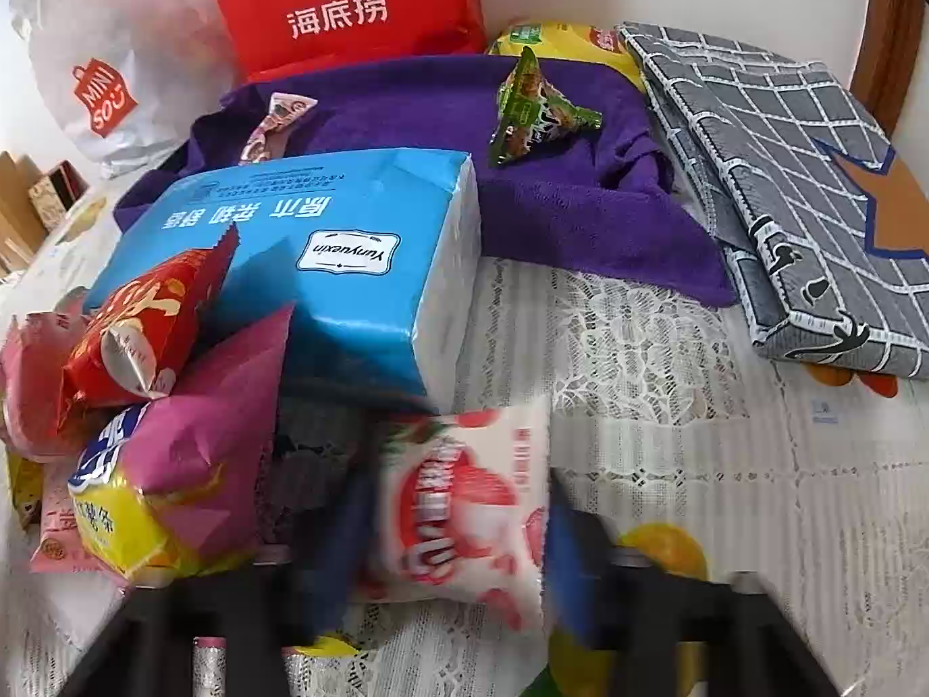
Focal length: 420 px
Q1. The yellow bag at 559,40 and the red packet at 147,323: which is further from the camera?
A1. the yellow bag

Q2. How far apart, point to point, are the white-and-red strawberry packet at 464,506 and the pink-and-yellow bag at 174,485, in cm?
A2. about 7.0 centimetres

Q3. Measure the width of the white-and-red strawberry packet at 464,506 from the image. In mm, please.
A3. about 44 millimetres

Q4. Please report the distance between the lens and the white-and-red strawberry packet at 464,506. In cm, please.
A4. about 10.2 centimetres

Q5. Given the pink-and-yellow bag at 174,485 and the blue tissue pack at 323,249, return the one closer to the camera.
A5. the pink-and-yellow bag

